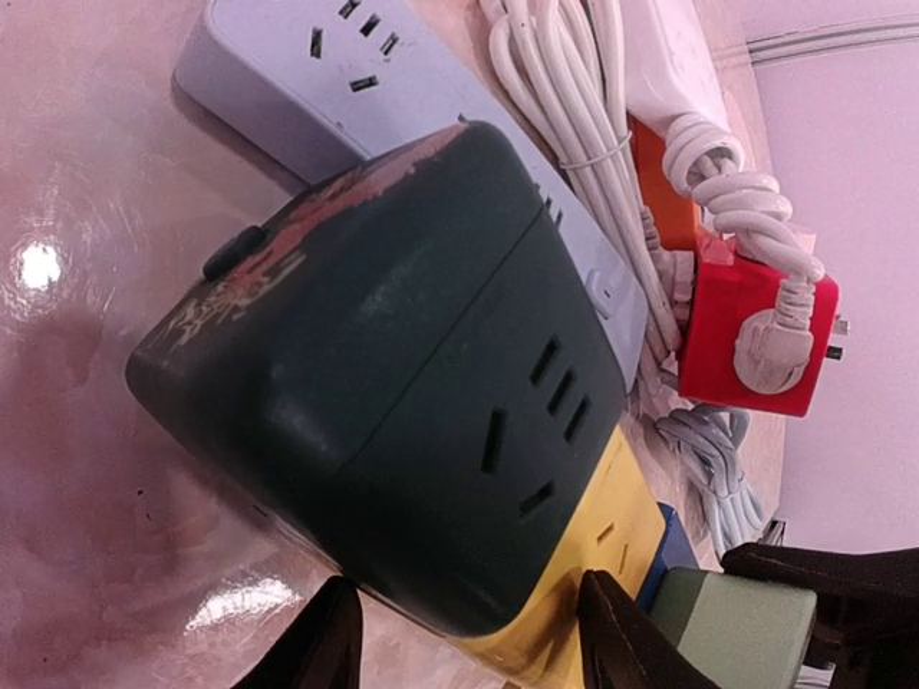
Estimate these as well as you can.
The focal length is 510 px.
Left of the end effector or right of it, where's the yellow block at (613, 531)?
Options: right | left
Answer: right
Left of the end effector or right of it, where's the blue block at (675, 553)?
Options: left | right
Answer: right
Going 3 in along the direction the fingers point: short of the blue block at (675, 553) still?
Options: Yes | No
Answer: No
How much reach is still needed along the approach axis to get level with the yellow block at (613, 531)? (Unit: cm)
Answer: 1.4 cm
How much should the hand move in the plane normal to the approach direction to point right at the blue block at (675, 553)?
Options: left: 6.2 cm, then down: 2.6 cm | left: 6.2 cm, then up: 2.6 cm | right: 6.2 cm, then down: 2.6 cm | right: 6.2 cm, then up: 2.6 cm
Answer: right: 6.2 cm, then down: 2.6 cm
